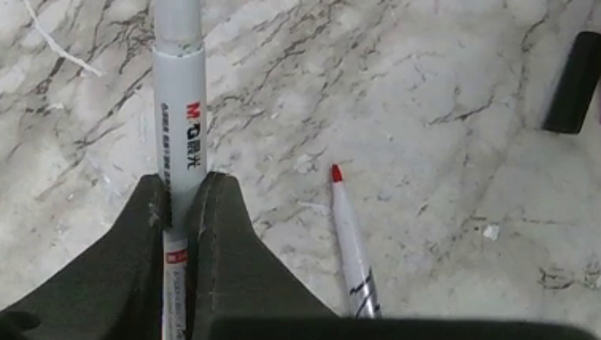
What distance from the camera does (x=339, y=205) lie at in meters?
0.25

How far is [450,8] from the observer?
0.887 feet

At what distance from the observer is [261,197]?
0.832ft

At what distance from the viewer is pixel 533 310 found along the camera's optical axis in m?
0.27

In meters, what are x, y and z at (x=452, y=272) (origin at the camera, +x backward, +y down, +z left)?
(-0.263, 0.037, -0.054)

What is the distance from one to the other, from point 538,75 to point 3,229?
208 millimetres

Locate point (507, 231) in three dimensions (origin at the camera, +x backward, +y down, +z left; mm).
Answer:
(-268, 22, -76)

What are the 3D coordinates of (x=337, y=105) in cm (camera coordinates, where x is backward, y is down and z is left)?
(-26.0, -2.4, -1.3)

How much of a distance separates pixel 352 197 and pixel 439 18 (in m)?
0.08

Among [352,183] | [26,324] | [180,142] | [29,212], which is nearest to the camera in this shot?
[26,324]

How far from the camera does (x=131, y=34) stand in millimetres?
250

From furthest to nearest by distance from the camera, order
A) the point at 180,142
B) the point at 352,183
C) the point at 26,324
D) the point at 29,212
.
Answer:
the point at 352,183 → the point at 29,212 → the point at 180,142 → the point at 26,324

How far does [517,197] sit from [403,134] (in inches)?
1.92

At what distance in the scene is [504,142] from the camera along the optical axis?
0.886 ft

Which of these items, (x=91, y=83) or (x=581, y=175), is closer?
(x=91, y=83)

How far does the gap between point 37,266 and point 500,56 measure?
18.9cm

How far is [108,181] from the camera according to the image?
24.5 centimetres

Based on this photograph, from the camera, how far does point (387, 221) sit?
0.26 metres

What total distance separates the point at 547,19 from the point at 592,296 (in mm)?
105

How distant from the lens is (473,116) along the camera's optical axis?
26.9 cm

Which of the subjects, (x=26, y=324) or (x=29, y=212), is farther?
(x=29, y=212)

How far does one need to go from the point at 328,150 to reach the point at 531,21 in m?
0.10
